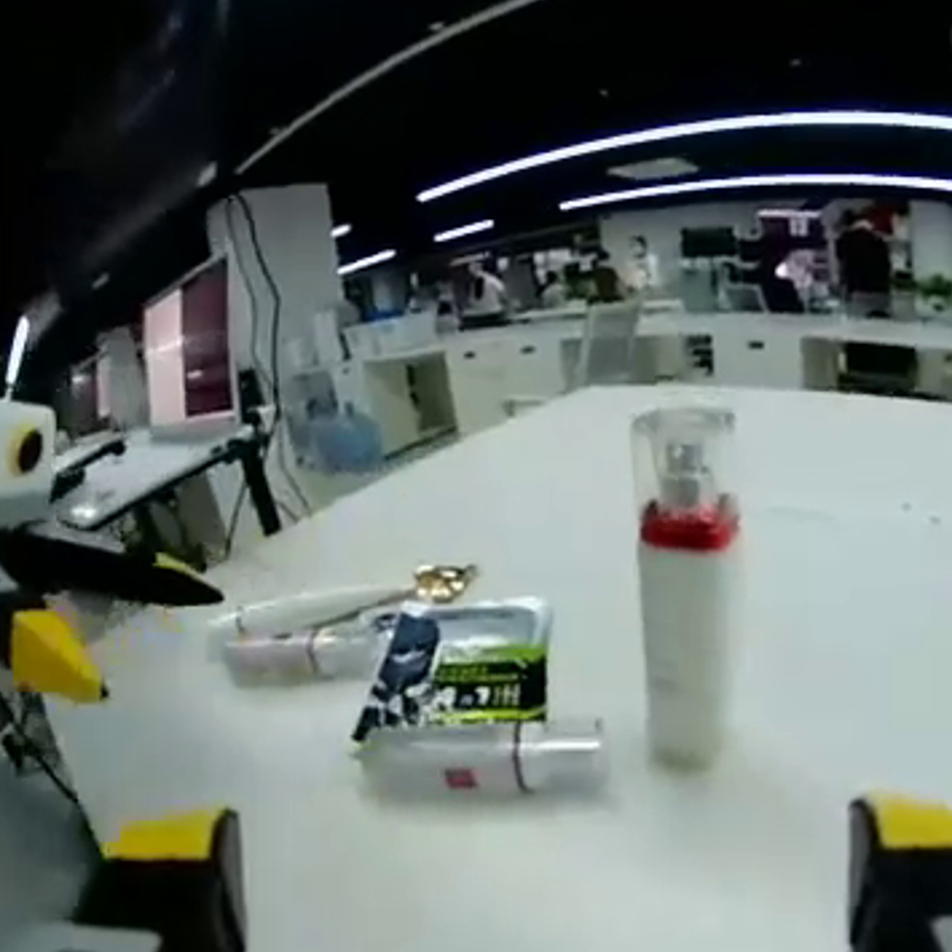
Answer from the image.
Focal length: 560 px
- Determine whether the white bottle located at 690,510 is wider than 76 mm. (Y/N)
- N
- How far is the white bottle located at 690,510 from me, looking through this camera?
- 211 mm
